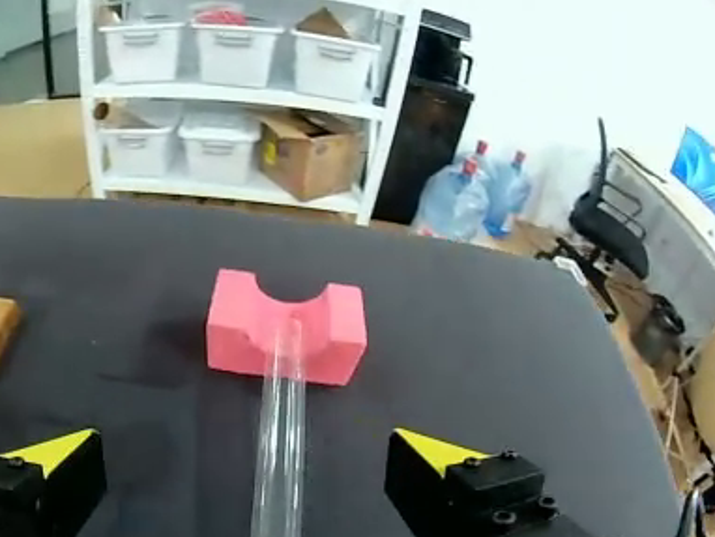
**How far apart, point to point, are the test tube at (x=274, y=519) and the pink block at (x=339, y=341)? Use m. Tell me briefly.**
Around 0.09 metres.

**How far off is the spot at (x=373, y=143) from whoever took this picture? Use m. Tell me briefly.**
Estimated at 1.60 metres.

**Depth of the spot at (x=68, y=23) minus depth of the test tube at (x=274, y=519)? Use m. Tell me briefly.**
The spot at (x=68, y=23) is 1.95 metres farther back.

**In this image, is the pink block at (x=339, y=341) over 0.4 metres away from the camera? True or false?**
false

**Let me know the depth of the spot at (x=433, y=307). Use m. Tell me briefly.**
Roughly 0.30 metres.

